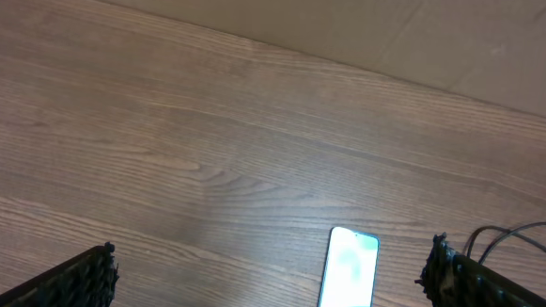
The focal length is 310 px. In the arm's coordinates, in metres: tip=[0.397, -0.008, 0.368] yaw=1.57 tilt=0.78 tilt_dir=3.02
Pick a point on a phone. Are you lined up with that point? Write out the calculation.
Phone: pixel (351, 264)
Spot straight below the gripper: (230, 257)
Error right in the picture: about 0.180 m
Error up in the picture: about -0.008 m
Picture right, in the arm's axes = (cos(yaw), sin(yaw)) = (cos(1.57), sin(1.57)) = (0.001, 1.000)
Picture up, in the arm's axes = (-sin(yaw), cos(yaw)) = (-1.000, 0.001)
Move = error right * picture right + error up * picture up = 0.180 * (0.001, 1.000) + (-0.008) * (-1.000, 0.001) = (0.008, 0.180) m
Goal = tip + move = (0.397, -0.008) + (0.008, 0.180) = (0.405, 0.172) m
Distance to move = sqrt(0.008^2 + 0.180^2) = 0.180 m
Lined up (within 0.02 m)? 0.180 >= 0.02, so no
